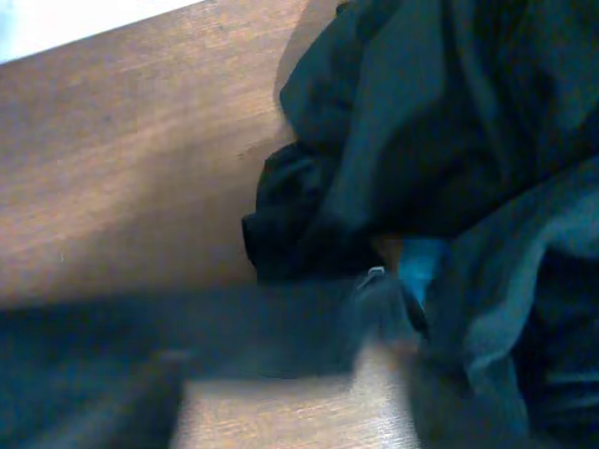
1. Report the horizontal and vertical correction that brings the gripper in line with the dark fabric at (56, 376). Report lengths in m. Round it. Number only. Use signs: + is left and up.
0.18, -0.16
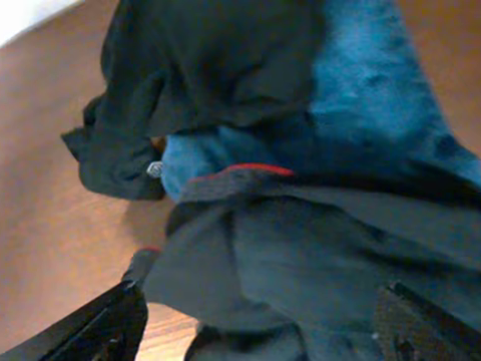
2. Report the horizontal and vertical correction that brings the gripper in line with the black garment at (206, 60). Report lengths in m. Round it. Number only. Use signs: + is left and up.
0.04, 0.05
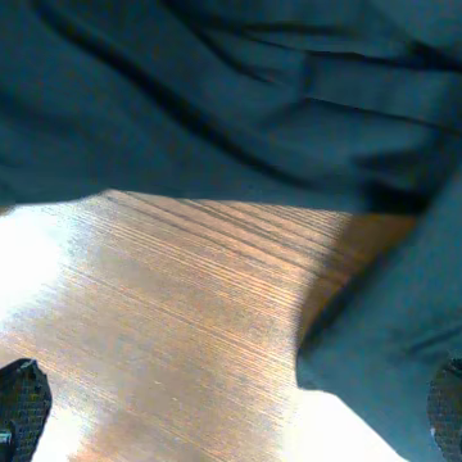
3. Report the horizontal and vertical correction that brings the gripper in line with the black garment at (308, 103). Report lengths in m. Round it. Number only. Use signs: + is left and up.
-0.04, 0.03
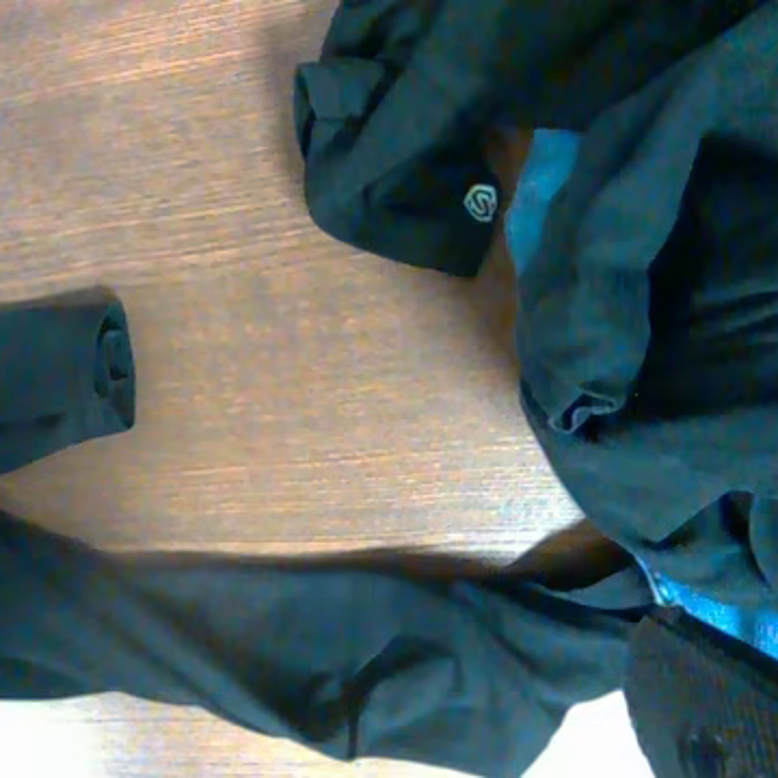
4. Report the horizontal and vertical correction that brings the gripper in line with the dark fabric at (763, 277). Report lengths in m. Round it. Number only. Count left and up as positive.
-0.14, 0.01
